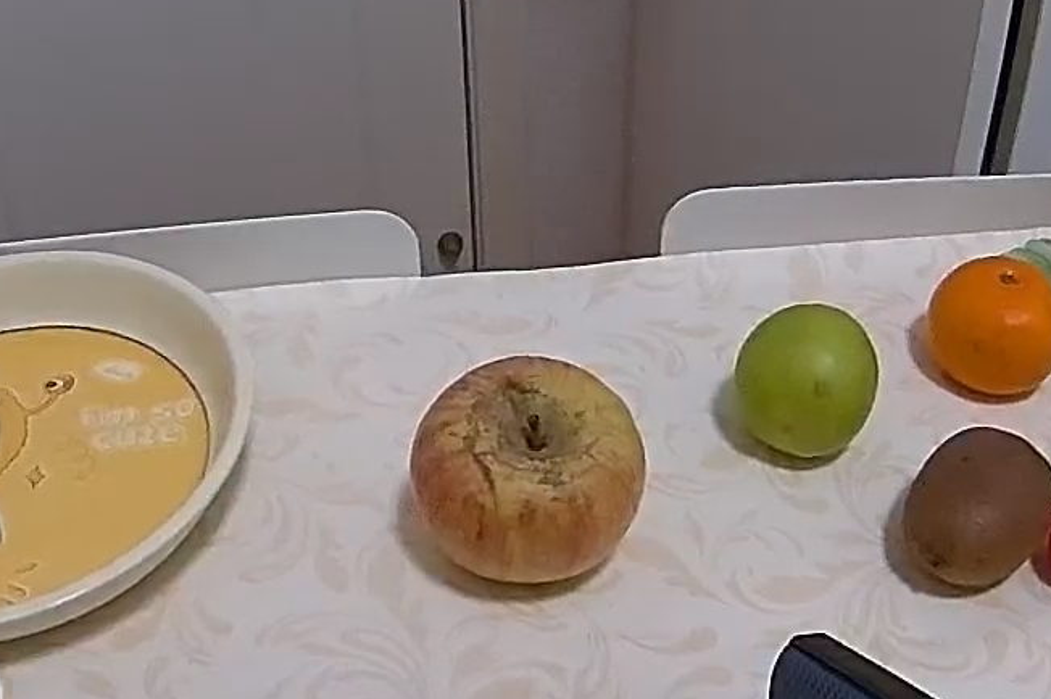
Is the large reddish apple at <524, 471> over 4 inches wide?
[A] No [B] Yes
A
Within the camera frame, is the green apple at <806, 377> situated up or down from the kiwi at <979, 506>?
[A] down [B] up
B
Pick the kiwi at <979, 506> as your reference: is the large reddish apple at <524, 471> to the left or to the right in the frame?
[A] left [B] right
A
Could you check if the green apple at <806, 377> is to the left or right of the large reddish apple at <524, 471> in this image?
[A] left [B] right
B
